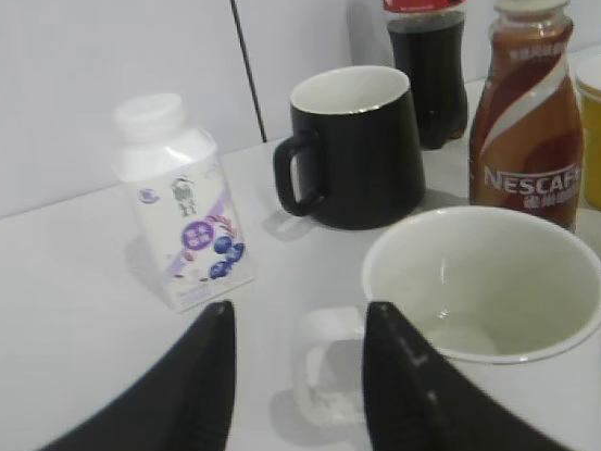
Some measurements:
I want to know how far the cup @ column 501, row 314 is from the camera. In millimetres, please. The cup @ column 501, row 314 sits about 236 mm away.
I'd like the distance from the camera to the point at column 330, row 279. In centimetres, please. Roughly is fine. Close to 33 cm.
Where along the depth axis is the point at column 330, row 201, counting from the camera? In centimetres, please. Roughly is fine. 36 cm.
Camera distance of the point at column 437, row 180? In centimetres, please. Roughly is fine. I'd say 41 cm.
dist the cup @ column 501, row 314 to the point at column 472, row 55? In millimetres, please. My estimate is 374 mm.
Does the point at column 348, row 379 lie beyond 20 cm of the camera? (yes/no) Yes
